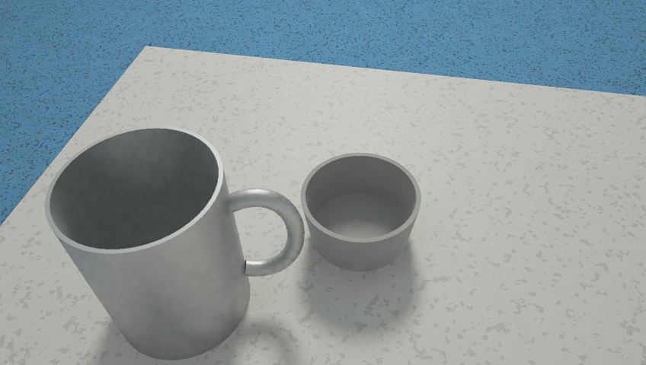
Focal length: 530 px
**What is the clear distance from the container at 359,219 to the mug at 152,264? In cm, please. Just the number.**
1.7

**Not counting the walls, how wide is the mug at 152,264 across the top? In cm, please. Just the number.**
8.0

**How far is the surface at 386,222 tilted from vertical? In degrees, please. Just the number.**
90

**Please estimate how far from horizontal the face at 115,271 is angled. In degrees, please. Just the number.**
90

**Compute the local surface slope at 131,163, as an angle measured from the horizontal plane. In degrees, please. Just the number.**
90

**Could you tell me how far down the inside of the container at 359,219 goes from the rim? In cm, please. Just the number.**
3.3

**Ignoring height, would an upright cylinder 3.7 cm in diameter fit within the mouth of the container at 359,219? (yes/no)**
Yes.

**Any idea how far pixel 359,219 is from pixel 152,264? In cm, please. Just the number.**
16.6

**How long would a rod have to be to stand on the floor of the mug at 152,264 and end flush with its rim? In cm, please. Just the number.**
10.6

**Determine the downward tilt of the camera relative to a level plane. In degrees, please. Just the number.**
47

